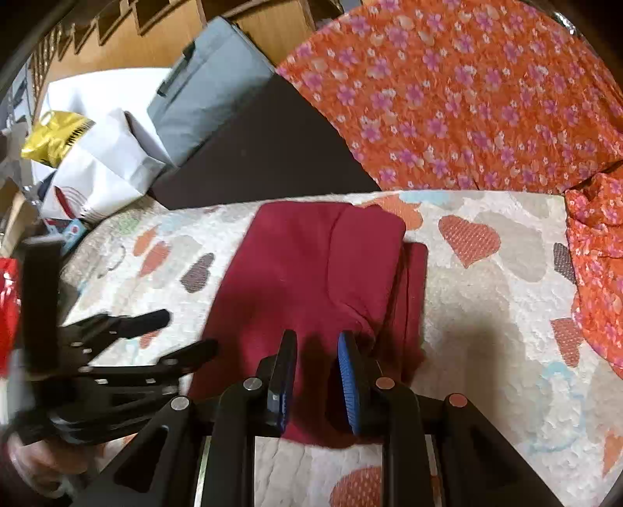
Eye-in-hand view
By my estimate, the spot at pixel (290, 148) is 16 inches from the camera.
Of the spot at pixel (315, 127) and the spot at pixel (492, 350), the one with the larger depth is the spot at pixel (315, 127).
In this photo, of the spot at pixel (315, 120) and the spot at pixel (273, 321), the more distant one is the spot at pixel (315, 120).
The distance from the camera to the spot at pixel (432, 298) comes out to 9 inches.
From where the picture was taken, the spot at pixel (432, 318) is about 8 inches away.
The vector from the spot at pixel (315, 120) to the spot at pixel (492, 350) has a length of 16 inches.
